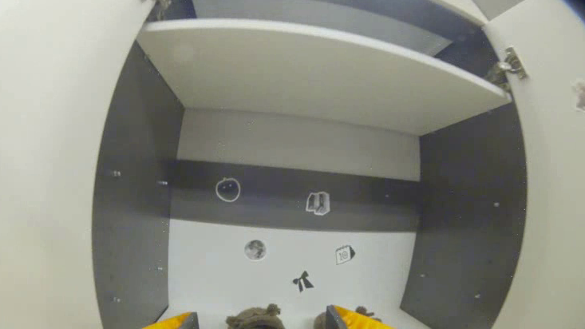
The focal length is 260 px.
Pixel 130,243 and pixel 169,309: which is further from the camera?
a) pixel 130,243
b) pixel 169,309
b) pixel 169,309
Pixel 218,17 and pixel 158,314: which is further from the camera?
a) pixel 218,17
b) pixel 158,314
a) pixel 218,17
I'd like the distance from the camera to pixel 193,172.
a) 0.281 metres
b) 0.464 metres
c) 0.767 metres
b) 0.464 metres
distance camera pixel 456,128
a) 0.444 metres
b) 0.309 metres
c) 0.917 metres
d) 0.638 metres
a) 0.444 metres
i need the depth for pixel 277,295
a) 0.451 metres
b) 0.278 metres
a) 0.451 metres
